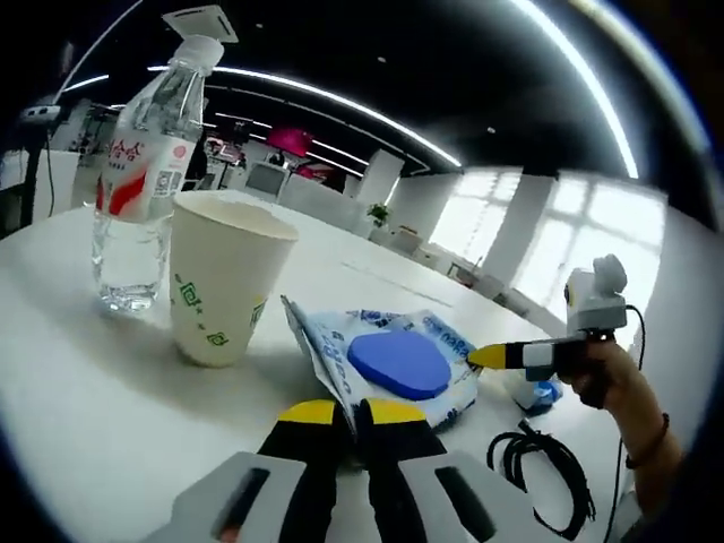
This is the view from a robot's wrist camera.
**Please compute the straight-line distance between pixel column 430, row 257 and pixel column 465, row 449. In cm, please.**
365.2 cm

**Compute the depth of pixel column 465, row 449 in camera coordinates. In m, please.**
0.130 m

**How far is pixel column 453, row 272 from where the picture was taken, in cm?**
320.1 cm

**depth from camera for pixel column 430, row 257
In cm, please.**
357.4 cm

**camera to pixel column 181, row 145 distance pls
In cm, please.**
8.7 cm

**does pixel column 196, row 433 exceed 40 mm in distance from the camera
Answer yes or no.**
Yes

